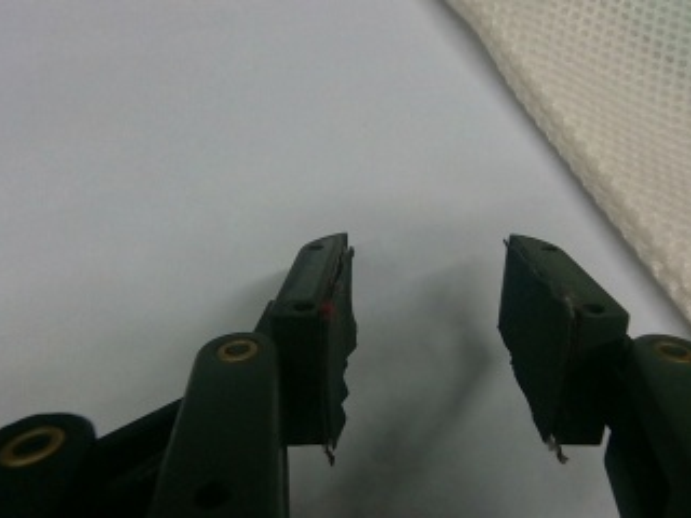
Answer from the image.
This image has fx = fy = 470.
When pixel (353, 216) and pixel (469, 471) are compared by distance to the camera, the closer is pixel (469, 471).
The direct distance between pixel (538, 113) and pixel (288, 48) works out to 0.087 m.
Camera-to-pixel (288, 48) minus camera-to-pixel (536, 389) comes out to 0.085 m.
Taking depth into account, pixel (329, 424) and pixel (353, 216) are 0.069 m apart.
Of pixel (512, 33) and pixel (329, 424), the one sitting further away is pixel (512, 33).
